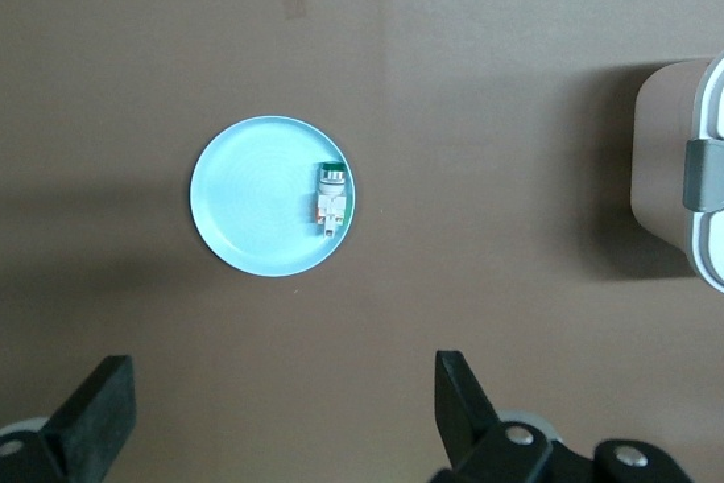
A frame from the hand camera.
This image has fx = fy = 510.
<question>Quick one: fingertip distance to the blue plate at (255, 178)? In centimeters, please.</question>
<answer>Roughly 42.8 cm.</answer>
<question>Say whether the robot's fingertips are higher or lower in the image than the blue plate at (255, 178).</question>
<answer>Lower.</answer>
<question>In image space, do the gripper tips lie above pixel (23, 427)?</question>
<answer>Yes.</answer>
